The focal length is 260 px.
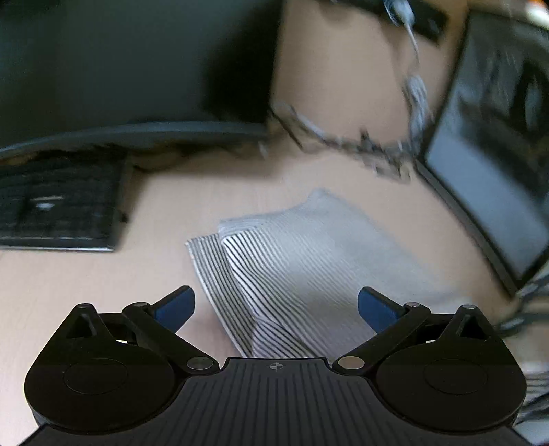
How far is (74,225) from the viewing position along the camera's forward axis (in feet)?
0.715

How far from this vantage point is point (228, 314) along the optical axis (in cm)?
21.5

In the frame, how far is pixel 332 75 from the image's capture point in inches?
16.52

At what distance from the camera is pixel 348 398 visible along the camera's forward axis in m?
0.049

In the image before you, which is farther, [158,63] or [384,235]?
[384,235]

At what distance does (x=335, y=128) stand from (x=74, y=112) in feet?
1.527

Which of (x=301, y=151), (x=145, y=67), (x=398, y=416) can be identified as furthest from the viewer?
(x=301, y=151)

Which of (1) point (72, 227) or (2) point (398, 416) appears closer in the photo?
(2) point (398, 416)

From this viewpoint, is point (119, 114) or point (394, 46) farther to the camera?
point (394, 46)

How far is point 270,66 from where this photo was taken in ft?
0.721

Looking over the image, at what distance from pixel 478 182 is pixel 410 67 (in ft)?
0.924

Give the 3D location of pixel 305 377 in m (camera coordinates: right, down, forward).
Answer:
(0.008, 0.037, 0.057)

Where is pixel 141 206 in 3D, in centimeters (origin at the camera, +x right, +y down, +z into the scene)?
(-17.3, -3.0, 30.1)

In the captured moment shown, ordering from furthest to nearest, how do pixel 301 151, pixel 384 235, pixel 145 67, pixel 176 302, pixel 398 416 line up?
pixel 301 151 > pixel 384 235 > pixel 145 67 > pixel 176 302 > pixel 398 416

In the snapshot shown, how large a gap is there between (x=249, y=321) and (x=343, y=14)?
0.504 m

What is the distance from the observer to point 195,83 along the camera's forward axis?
0.216 meters

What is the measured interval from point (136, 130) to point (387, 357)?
277 millimetres

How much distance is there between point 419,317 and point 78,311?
13.3cm

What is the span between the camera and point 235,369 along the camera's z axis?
0.199 ft

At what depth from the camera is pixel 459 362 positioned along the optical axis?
52mm

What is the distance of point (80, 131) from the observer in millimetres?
207

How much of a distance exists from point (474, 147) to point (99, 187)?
1.944ft

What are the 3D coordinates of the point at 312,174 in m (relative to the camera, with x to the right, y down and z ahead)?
(0.060, -0.091, 0.415)
